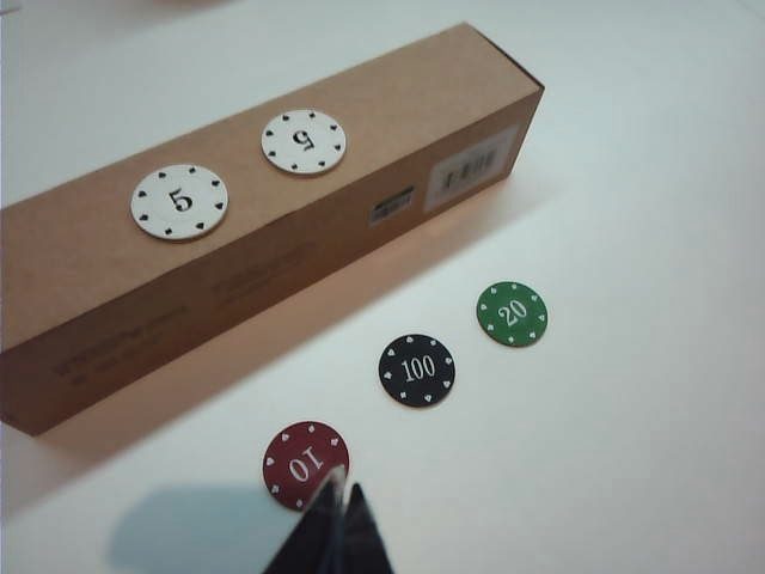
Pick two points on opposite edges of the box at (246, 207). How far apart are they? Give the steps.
Real span: about 8.9 cm
Opposite edges: (203, 128), (293, 292)
Span in pixels = sqrt((293 - 203)^2 + (292 - 128)^2) = 187 px
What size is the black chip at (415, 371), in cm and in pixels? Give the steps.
Real span: about 3.8 cm
Opposite edges: (379, 371), (454, 371)
Span in pixels = 454 - 379 = 75 px
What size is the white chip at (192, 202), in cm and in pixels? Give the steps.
Real span: about 3.8 cm
Opposite edges: (132, 202), (227, 202)
Span in pixels = 227 - 132 = 95 px
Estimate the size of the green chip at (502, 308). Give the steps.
Real span: about 3.9 cm
Opposite edges: (479, 297), (544, 330)
Span in pixels = sqrt((544 - 479)^2 + (330 - 297)^2) = 73 px
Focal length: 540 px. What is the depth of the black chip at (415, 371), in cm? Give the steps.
Distance from the camera = focal length * real span / span in pixels = 540 * 3.8 / 75 = 27.4 cm
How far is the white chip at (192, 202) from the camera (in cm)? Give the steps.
Distance from the camera = focal length * real span / span in pixels = 540 * 3.8 / 95 = 21.6 cm
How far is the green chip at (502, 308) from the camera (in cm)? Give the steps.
Distance from the camera = focal length * real span / span in pixels = 540 * 3.9 / 73 = 28.8 cm
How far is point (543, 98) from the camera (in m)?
0.378
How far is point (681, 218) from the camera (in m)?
0.338
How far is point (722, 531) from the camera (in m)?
0.251
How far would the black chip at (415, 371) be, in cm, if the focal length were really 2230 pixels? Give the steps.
Distance from the camera = focal length * real span / span in pixels = 2230 * 3.8 / 75 = 113.0 cm
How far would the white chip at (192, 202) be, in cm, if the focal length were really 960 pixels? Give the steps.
Distance from the camera = focal length * real span / span in pixels = 960 * 3.8 / 95 = 38.4 cm
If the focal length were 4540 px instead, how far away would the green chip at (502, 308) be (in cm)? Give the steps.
Distance from the camera = focal length * real span / span in pixels = 4540 * 3.9 / 73 = 242.5 cm
